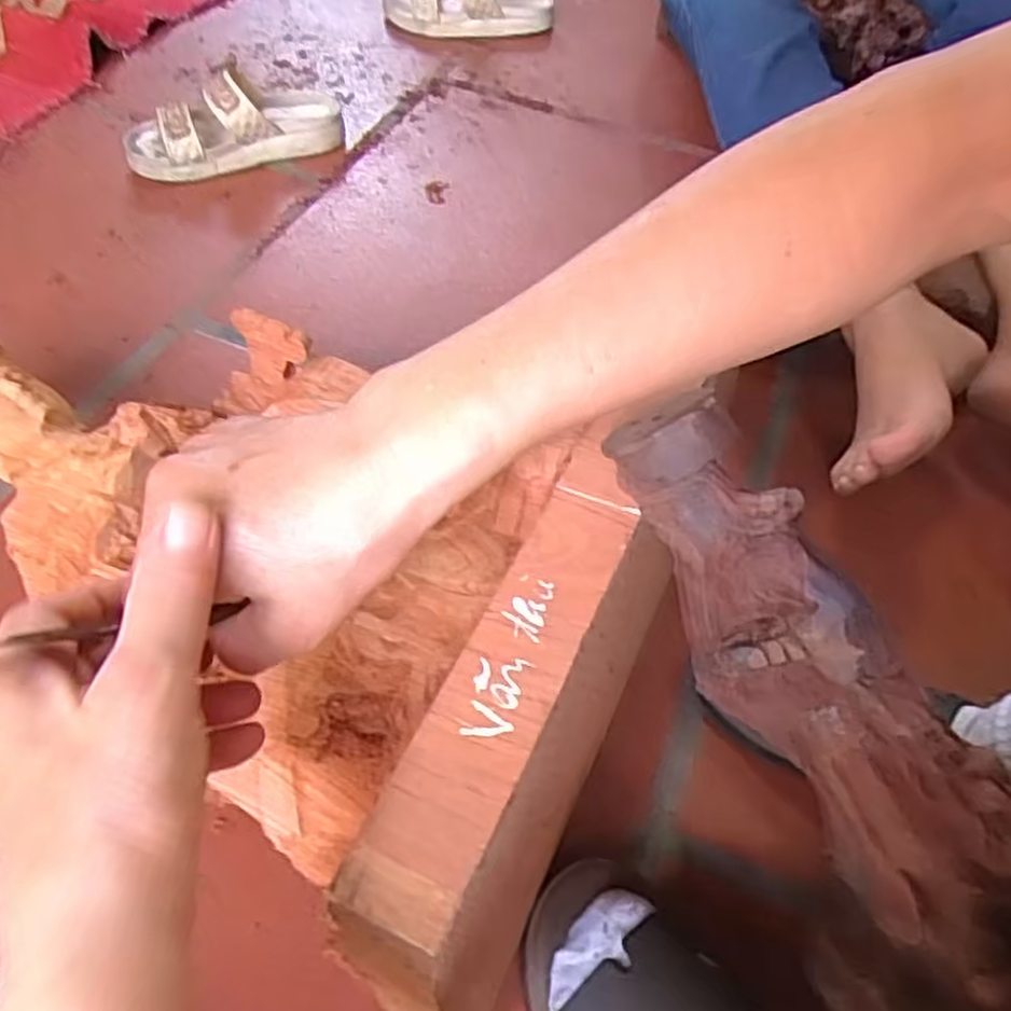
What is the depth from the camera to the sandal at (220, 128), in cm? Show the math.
Edge pixels: (124, 149), (338, 102)
Actual span across the line of sight ~ 22.9 cm
Span in the image = sqrt((338 - 124)**2 + (149 - 102)**2) = 219 px
Focal length ~ 800 px
Depth = focal length * actual span / span in the image = 800 * 22.9 / 219 = 83.7 cm
